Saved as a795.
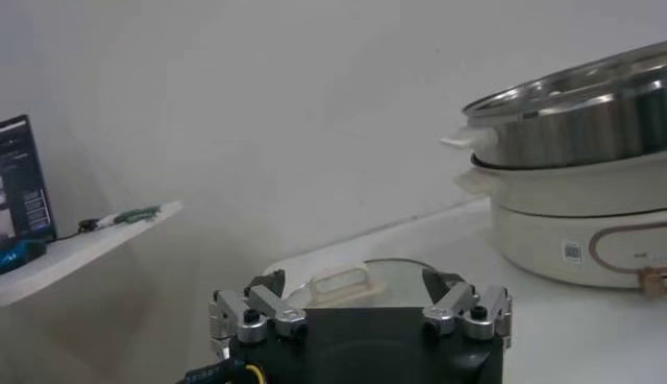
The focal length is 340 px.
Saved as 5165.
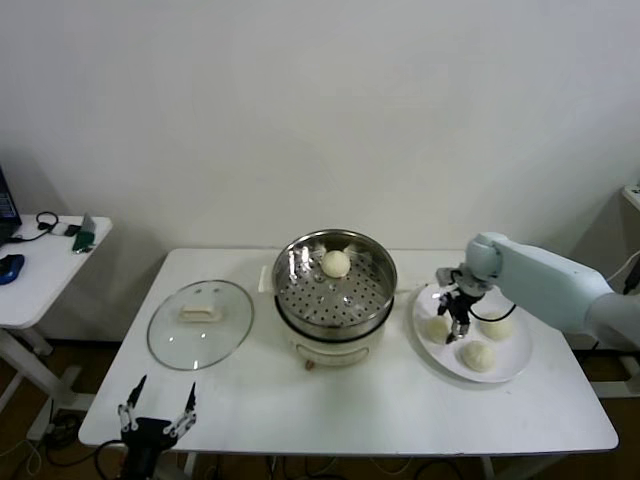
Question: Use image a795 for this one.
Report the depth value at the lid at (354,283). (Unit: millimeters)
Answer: 524

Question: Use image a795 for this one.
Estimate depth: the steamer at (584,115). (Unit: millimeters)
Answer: 312

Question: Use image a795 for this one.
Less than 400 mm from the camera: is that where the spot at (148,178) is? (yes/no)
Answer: No

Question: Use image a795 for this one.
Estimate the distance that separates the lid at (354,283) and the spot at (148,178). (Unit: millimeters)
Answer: 526

